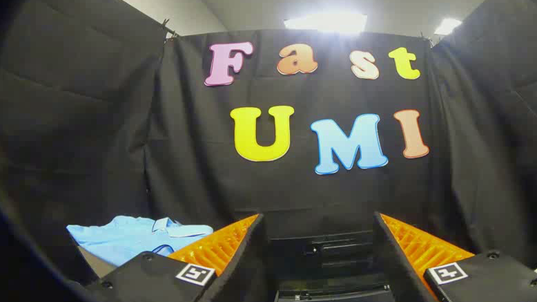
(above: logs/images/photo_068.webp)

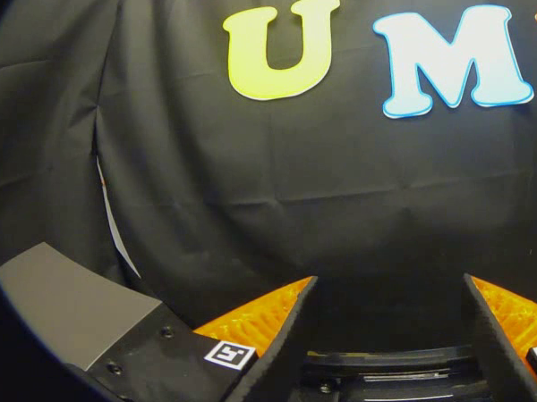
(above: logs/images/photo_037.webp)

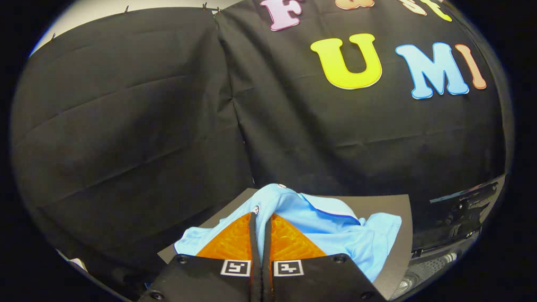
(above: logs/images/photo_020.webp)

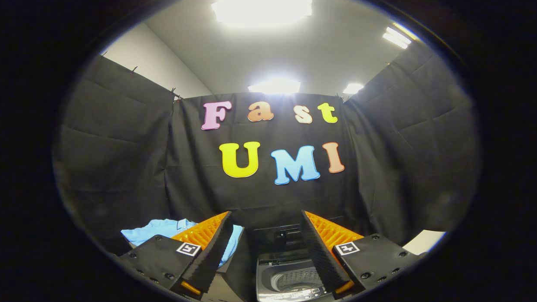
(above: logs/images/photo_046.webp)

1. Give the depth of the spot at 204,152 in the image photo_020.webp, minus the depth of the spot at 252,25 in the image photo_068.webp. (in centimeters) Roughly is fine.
-199 cm
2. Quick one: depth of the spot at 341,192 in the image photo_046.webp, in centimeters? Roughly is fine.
around 103 cm
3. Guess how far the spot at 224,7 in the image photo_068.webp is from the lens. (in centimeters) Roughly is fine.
around 226 cm
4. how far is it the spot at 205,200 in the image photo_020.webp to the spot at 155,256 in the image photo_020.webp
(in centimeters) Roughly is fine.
around 42 cm
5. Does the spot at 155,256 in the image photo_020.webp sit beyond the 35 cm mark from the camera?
yes
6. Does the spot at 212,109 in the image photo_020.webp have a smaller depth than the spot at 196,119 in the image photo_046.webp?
yes
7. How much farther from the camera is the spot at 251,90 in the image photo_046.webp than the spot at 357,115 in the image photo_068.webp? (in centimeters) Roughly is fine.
162 cm
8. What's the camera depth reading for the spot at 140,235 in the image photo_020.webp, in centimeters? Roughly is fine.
around 47 cm
